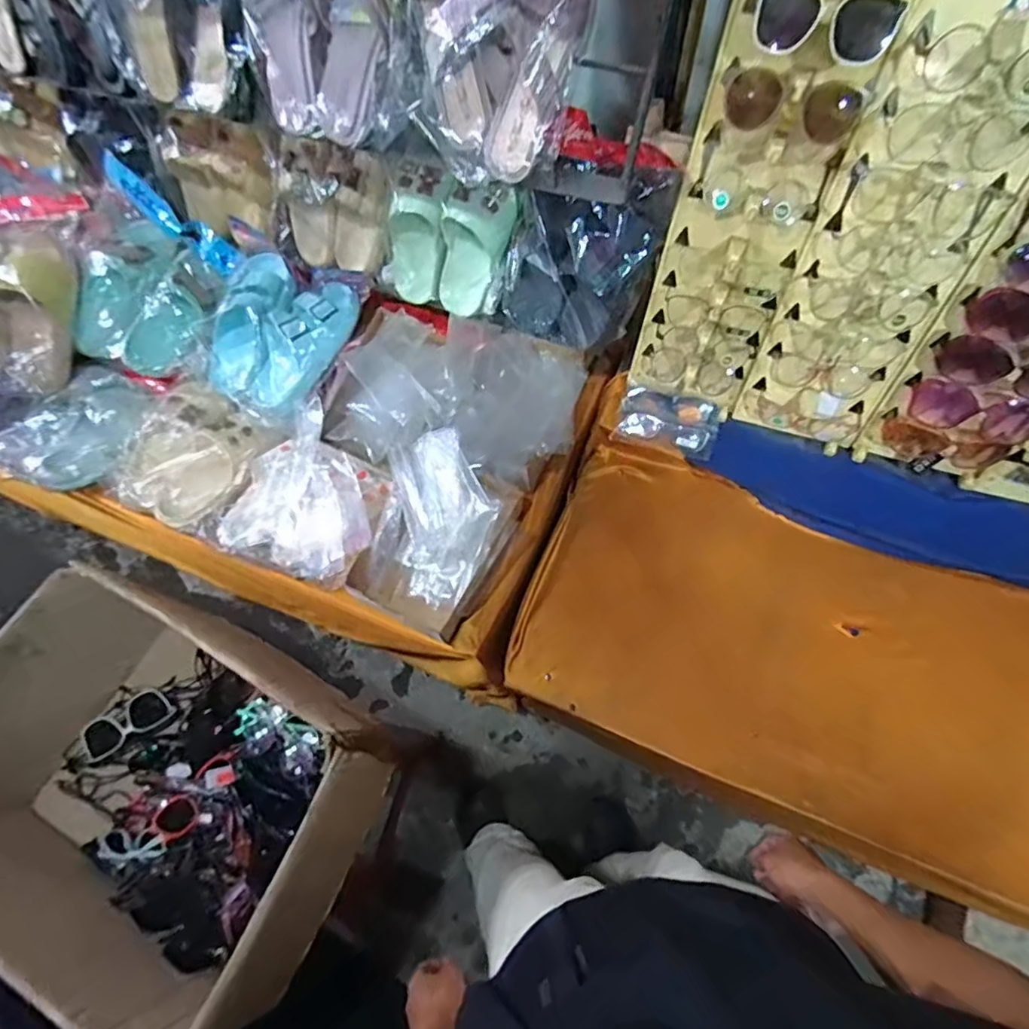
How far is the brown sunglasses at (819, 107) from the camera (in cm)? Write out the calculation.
Edge pixels: (725, 95), (857, 117)
Actual span ≈ 13.7 cm
Apparent span = √((857 − 725)² + (117 − 95)²) = 134 px
Focal length ≈ 550 px
Depth = focal length × actual span / apparent span = 550 × 13.7 / 134 = 56.2 cm
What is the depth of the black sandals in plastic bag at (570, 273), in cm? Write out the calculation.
Edge pixels: (602, 203), (561, 345)
Actual span ≈ 20.4 cm
Apparent span = √((602 − 561)² + (345 − 203)²) = 148 px
Depth = focal length × actual span / apparent span = 550 × 20.4 / 148 = 75.8 cm
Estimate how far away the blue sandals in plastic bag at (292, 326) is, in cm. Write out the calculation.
Edge pixels: (282, 257), (224, 395)
Actual span ≈ 24.5 cm
Apparent span = √((282 − 224)² + (395 − 257)²) = 150 px
Depth = focal length × actual span / apparent span = 550 × 24.5 / 150 = 89.8 cm
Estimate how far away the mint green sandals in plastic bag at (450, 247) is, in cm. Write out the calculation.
Edge pixels: (441, 169), (410, 304)
Actual span ≈ 20.8 cm
Apparent span = √((441 − 410)² + (304 − 169)²) = 139 px
Depth = focal length × actual span / apparent span = 550 × 20.8 / 139 = 82.3 cm
